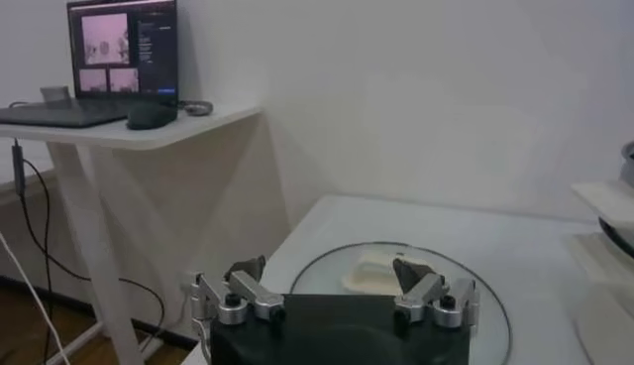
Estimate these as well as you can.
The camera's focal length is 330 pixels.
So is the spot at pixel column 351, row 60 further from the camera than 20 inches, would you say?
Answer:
Yes
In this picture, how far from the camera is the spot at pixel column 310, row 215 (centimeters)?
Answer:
The spot at pixel column 310, row 215 appears at a camera distance of 68.0 centimeters.
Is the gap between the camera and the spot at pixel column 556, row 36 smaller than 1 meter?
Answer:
Yes
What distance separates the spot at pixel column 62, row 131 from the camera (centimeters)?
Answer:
In this image, the depth of the spot at pixel column 62, row 131 is roughly 56.9 centimeters.
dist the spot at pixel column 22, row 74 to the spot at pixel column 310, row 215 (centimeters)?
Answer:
The segment joining the spot at pixel column 22, row 74 and the spot at pixel column 310, row 215 has a length of 107.1 centimeters.
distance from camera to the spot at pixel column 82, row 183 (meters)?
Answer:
The range from the camera to the spot at pixel column 82, row 183 is 0.884 meters.
